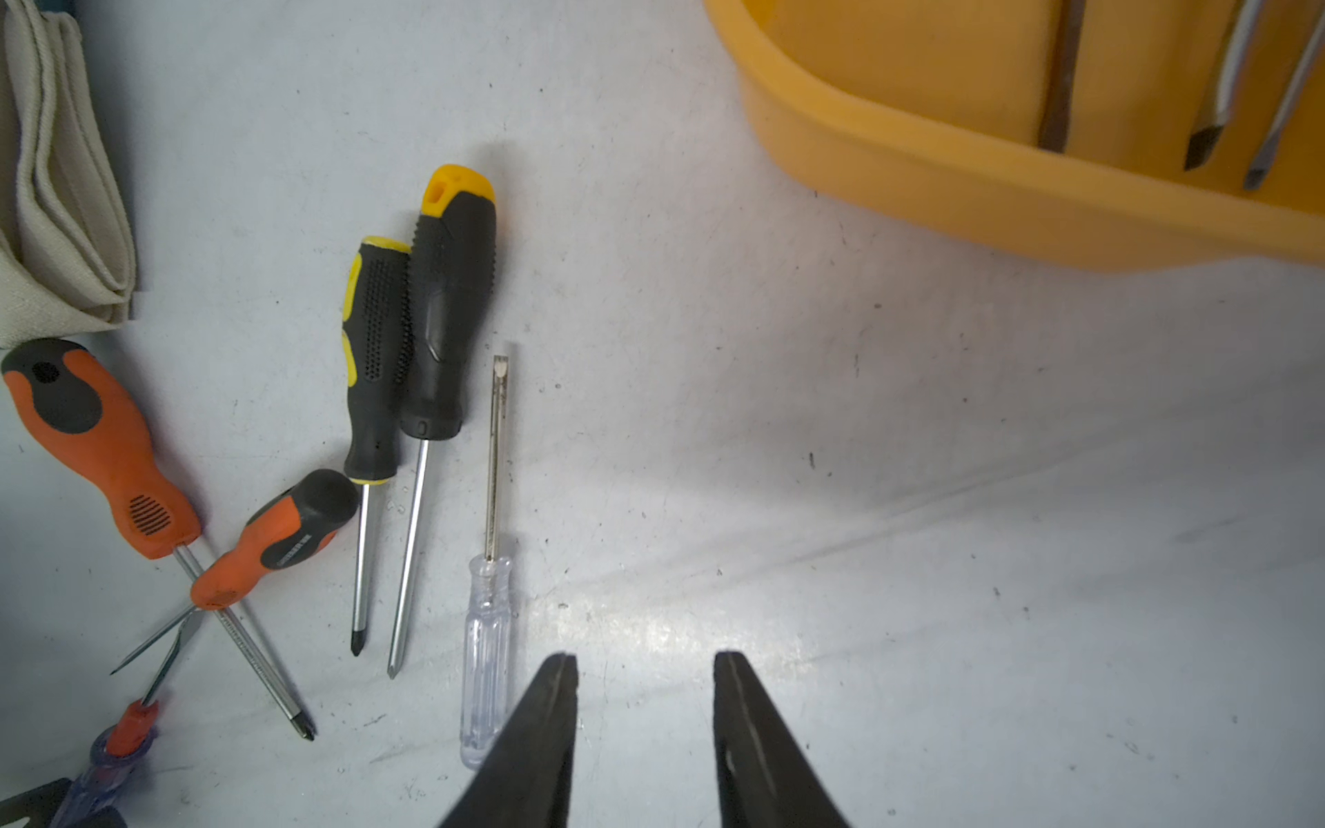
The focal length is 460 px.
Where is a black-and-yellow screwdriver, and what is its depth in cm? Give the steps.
Location: (453, 257)
Edge pixels: (396, 674), (465, 168)
Size in pixels = √((465 - 396)² + (674 - 168)²) = 511 px
Actual size ≈ 18.4 cm
Distance = focal length × actual size / size in pixels = 460 × 18.4 / 511 = 16.6 cm
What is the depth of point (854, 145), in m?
0.093
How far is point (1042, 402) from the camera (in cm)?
13.8
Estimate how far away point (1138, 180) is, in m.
0.079
